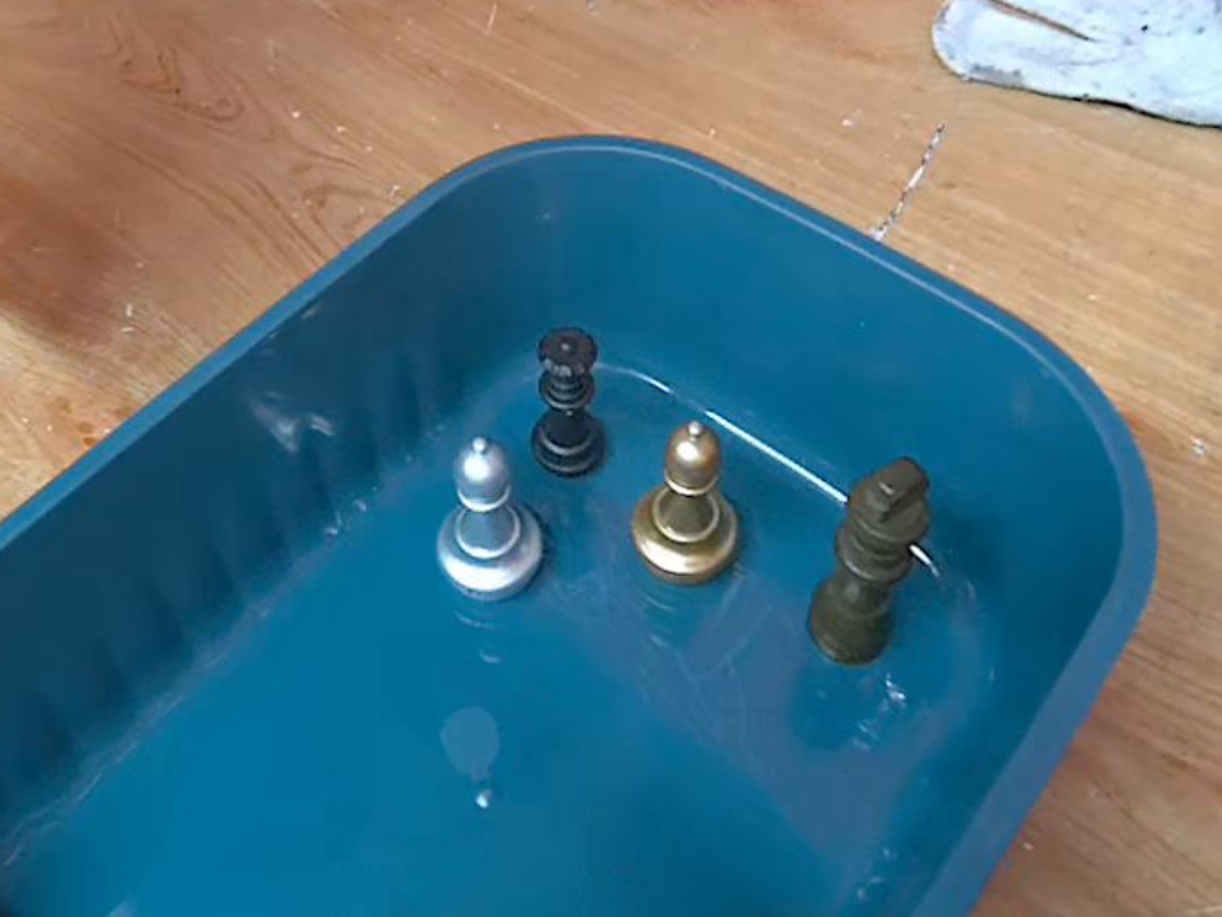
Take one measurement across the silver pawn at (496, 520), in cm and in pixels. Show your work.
Real span ≈ 3.3 cm
Edges: (477, 598), (509, 468)
Span in the image = √((509 − 477)² + (598 − 468)²) = 134 px
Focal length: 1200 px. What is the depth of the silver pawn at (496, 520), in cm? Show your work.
Depth = focal length × real span / span in the image = 1200 × 3.3 / 134 = 29.6 cm
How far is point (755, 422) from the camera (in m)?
0.31
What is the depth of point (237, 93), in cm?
42.8
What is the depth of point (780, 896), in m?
0.24
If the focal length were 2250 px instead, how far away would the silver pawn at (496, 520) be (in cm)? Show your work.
Depth = focal length × real span / span in the image = 2250 × 3.3 / 134 = 55.4 cm
